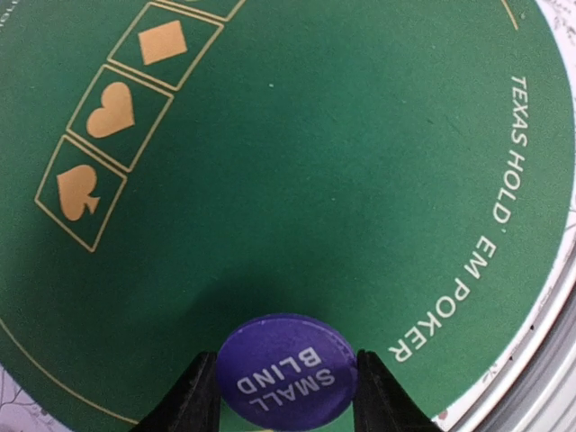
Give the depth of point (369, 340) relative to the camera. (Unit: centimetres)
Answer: Around 12.4 centimeters.
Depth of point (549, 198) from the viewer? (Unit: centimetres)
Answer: Around 12.1 centimeters.
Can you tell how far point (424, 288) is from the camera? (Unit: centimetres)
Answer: Around 12.4 centimeters.
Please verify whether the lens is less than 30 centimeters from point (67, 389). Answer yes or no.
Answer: Yes.
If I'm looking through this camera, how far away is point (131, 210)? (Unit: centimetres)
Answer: Around 13.2 centimeters.
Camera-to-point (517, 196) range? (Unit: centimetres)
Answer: Around 12.3 centimeters.
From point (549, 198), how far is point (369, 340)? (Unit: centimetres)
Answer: Around 12.1 centimeters.
